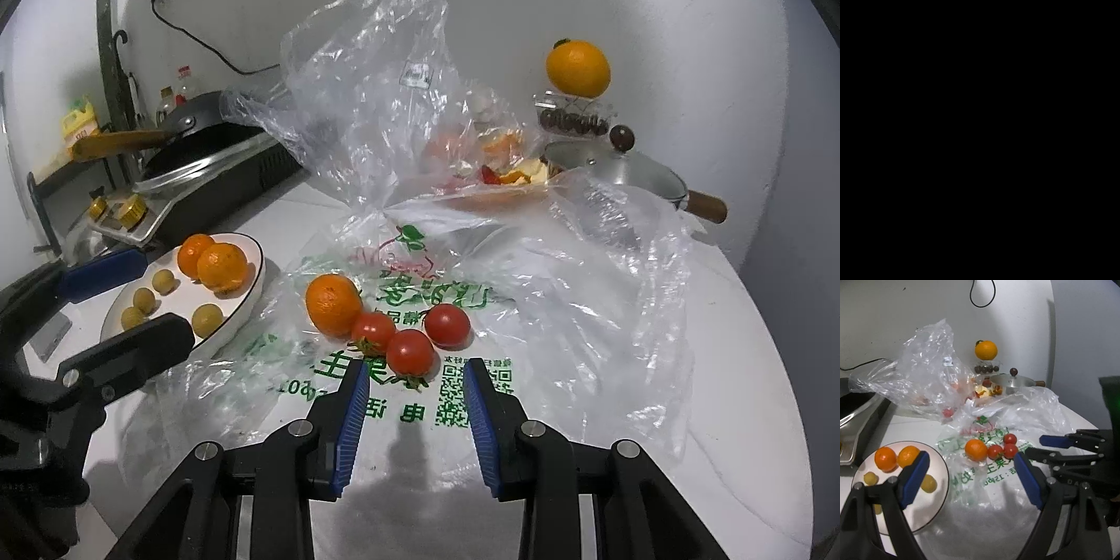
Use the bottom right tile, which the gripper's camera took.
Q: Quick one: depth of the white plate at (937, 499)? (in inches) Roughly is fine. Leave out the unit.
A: 6
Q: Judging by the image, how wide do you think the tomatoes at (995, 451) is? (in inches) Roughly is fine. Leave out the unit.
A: 1
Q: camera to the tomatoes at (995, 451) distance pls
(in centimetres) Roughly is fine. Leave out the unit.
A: 22
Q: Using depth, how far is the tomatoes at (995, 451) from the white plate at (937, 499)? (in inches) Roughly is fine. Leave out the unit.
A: 5
